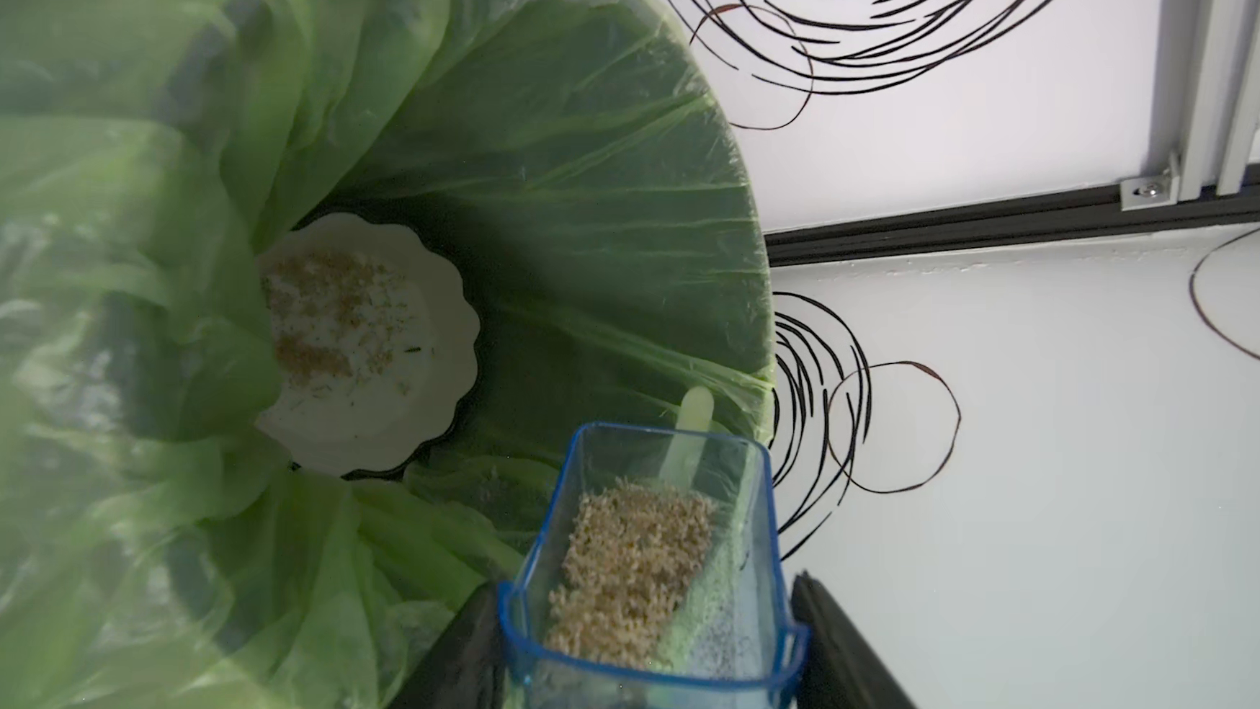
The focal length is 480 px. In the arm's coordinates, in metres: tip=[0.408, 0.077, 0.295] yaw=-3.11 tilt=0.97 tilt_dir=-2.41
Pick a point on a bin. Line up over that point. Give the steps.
Bin: at (569, 123)
Spot straight below the gripper: (651, 604)
Error right in the picture ≈ 0.040 m, ignoring height (the point only appears left of the landing spot because of the viewpoint)
Error up in the picture ≈ 0.136 m
Picture right, in the arm's axes = (cos(yaw), sin(yaw)) = (cos(-3.11), sin(-3.11)) = (-1.000, -0.032)
Picture up, in the arm's axes = (-sin(yaw), cos(yaw)) = (0.032, -1.000)
Move = error right × picture right + error up × picture up = 0.040 × (-1.000, -0.032) + 0.136 × (0.032, -1.000) = (-0.036, -0.137) m
New position = tip + move = (0.408, 0.077) + (-0.036, -0.137) = (0.372, -0.060) m
Distance to move = √((-0.036)² + (-0.137)²) = 0.142 m
Lined up before moving (within 0.02 m)? 0.142 ≥ 0.02, so no
